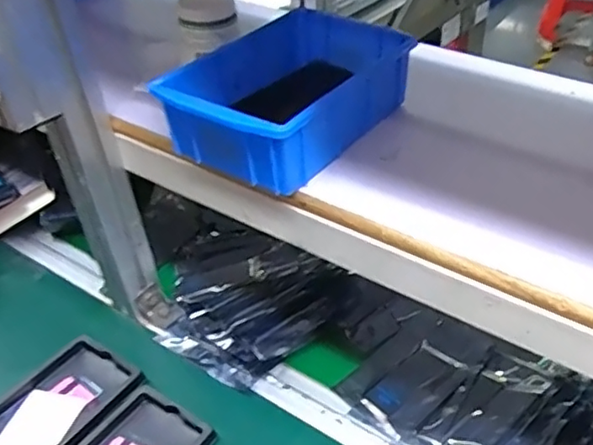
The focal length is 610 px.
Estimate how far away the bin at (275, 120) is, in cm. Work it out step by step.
Endpoints: (182, 156), (413, 39)
Actual size: about 21.8 cm
Apparent size = sqrt((413 - 182)^2 + (156 - 39)^2) = 259 px
Depth = focal length * actual size / apparent size = 610 * 21.8 / 259 = 51.3 cm
